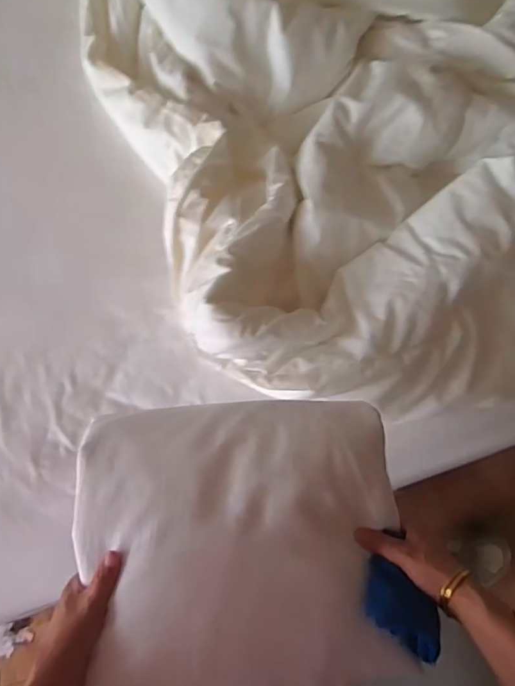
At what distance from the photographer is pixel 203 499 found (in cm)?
48.4

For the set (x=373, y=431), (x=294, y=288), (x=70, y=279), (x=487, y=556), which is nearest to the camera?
(x=373, y=431)

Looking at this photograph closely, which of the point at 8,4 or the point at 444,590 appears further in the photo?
the point at 8,4

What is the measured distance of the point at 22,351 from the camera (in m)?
0.827

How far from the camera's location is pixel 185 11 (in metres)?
0.803

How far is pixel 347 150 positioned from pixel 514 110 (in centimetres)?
24.9

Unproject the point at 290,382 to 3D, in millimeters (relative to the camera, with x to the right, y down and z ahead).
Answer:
(44, 52, 675)

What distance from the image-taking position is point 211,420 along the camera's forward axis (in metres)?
0.530

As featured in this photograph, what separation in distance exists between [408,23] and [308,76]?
187 millimetres

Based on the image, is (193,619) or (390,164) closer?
(193,619)

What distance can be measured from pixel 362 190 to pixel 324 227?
9.1 centimetres

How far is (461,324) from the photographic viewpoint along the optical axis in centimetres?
67.6

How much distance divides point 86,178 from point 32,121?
0.144 metres

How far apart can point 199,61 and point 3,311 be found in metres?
0.490

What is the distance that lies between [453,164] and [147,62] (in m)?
0.499

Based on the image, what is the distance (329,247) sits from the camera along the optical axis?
72.7 cm

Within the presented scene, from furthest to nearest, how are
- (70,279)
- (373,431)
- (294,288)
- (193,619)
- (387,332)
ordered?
(70,279) → (294,288) → (387,332) → (373,431) → (193,619)

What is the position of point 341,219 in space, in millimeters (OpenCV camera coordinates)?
(119, -173, 728)

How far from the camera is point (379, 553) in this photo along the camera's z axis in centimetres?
49.9

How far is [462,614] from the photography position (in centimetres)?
44.6

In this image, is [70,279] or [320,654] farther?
[70,279]

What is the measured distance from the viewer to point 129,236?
0.843 meters

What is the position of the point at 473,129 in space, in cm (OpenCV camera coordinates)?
(32.0, -31.4, 76.4)
